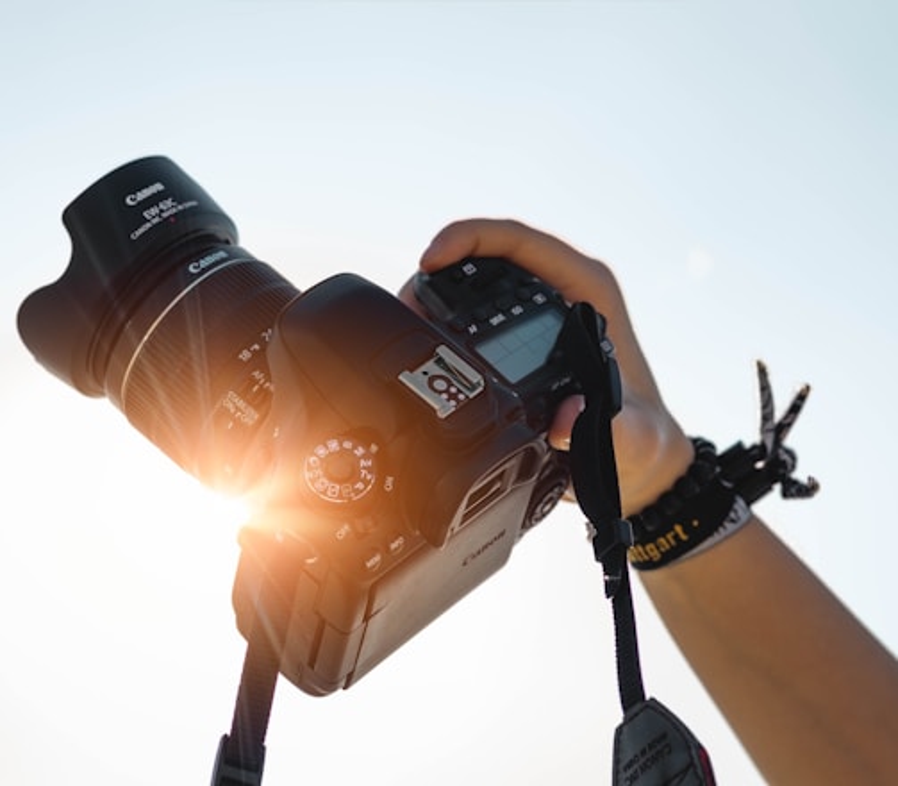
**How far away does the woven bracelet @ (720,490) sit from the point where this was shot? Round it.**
Close to 23 inches.

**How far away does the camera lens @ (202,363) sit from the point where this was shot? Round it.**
Close to 21 inches.

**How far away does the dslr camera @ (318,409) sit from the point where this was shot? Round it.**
Close to 18 inches.

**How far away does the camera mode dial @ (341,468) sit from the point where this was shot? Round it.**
Close to 17 inches.

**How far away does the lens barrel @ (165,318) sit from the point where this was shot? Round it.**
Close to 22 inches.

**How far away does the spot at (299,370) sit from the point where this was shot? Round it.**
Close to 18 inches.

